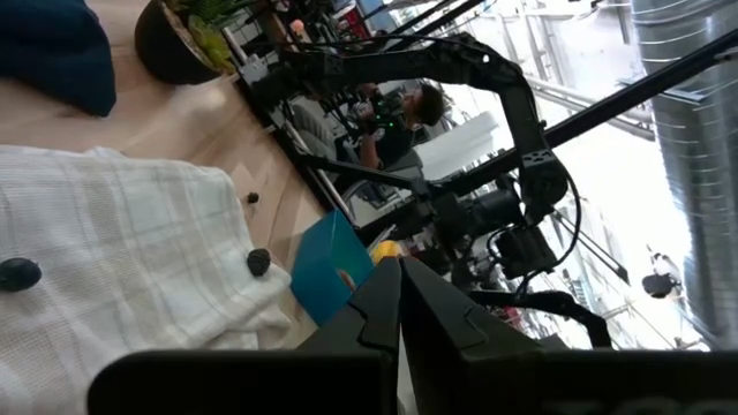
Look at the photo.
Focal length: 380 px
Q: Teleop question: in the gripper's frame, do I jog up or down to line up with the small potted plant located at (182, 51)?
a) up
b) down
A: a
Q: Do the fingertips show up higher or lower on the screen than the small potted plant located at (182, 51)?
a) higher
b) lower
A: b
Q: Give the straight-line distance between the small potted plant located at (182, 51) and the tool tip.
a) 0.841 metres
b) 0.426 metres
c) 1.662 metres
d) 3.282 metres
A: b
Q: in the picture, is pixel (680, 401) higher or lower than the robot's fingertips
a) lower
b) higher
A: a
